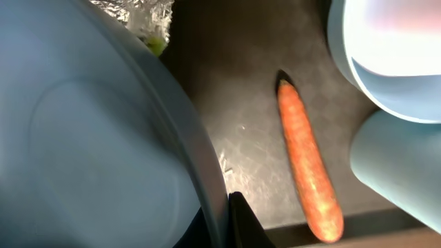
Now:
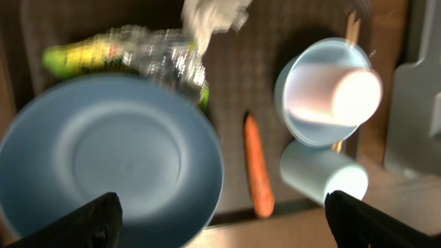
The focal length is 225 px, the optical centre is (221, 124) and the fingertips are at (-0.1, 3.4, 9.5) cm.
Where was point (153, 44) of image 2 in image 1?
out of view
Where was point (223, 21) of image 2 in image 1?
out of view
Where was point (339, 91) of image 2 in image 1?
out of view
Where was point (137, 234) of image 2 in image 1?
out of view
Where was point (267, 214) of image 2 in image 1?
[333, 238]
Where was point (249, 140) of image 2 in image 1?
[289, 121]
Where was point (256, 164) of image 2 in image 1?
[304, 159]
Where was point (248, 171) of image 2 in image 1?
[293, 171]
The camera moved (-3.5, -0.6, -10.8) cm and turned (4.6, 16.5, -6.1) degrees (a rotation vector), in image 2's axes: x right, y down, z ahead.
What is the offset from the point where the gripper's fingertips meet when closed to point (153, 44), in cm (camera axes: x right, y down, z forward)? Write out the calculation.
Same point in image 1: out of view, so can't triangulate
Depth by eye ≈ 21.0 cm
Right of the camera ≈ -6.5 cm
Down from the camera ≈ -7.5 cm
Offset = (right, down, depth) - fingertips = (-6.5, -7.5, 21.0) - (-0.1, 3.4, 9.5) = (-6.4, -10.9, 11.5) cm
Would closing now pinch that exact spot? no
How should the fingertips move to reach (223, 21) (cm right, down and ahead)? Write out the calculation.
Same point in image 1: out of view, so can't triangulate
Depth by eye ≈ 23.1 cm
Right of the camera = (x - centre x) · depth / focal length = (223 - 221) · 23.1 / 225 = 0.2 cm
Down from the camera = (y - centre y) · depth / focal length = (21 - 124) · 23.1 / 225 = -10.6 cm
Offset = (right, down, depth) - fingertips = (0.2, -10.6, 23.1) - (-0.1, 3.4, 9.5) = (0.3, -14.0, 13.6) cm
Would closing now pinch that exact spot? no
